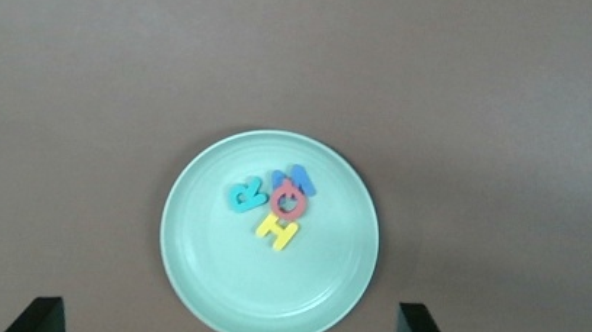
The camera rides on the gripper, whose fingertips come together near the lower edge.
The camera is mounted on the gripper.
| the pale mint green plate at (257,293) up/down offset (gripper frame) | 13.8 centimeters down |
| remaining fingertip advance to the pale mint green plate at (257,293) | 36.3 centimeters |
